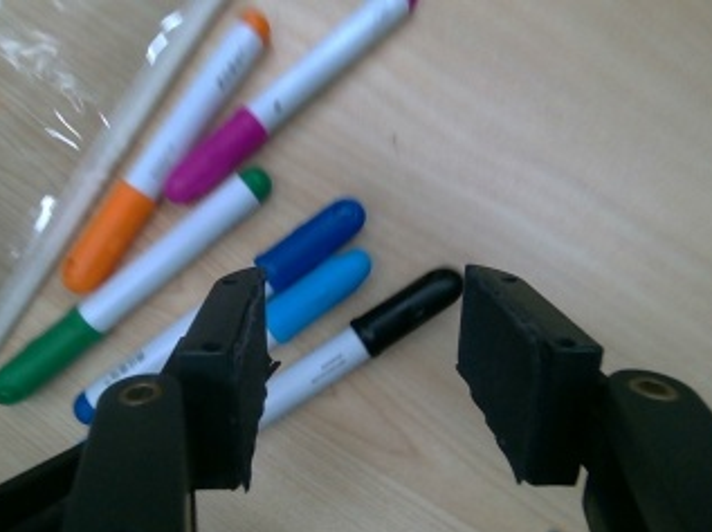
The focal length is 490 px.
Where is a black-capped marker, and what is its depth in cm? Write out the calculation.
Pixel: (391, 319)
Opposite edges: (347, 329), (366, 359)
Apparent span = sqrt((366 - 347)^2 + (359 - 329)^2) = 36 px
Real span: about 1.4 cm
Depth = focal length * real span / apparent span = 490 * 1.4 / 36 = 19.1 cm
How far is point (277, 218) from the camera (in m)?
0.204
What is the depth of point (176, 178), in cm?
19.4
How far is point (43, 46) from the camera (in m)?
0.212
